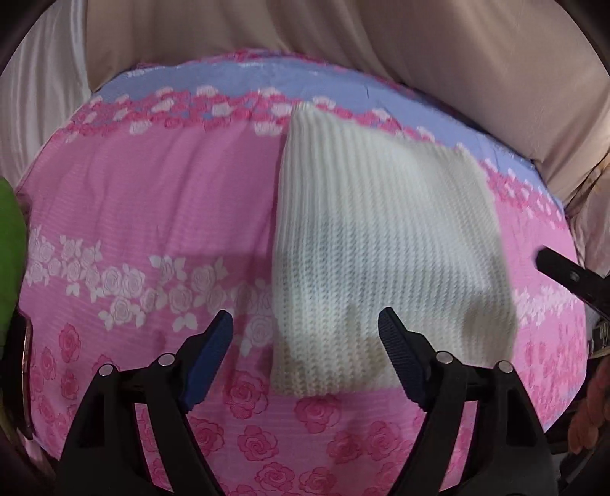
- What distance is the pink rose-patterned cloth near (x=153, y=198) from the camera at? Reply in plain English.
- Looking through the camera, the pink rose-patterned cloth near (x=153, y=198) is about 17.0 centimeters away.
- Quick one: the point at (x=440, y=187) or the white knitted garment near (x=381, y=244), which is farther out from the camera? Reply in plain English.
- When the white knitted garment near (x=381, y=244) and the point at (x=440, y=187) are compared by camera distance, the farther is the point at (x=440, y=187).
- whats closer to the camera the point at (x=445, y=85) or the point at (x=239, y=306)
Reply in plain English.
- Checking the point at (x=445, y=85) against the point at (x=239, y=306), the one with less depth is the point at (x=239, y=306).
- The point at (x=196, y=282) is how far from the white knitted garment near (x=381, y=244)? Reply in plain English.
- From the white knitted garment near (x=381, y=244) to the point at (x=196, y=282) it is 12.4 centimeters.
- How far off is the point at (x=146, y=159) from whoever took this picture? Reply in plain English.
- Seen from the camera, the point at (x=146, y=159) lies at a depth of 18.8 centimeters.
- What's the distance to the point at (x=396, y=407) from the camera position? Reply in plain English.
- The point at (x=396, y=407) appears at a camera distance of 13.6 centimeters.
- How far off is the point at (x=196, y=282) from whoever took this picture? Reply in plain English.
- In camera coordinates, the point at (x=196, y=282) has a depth of 14.9 centimeters.
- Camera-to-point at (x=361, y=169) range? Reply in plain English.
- The point at (x=361, y=169) sits 15.2 centimeters from the camera.
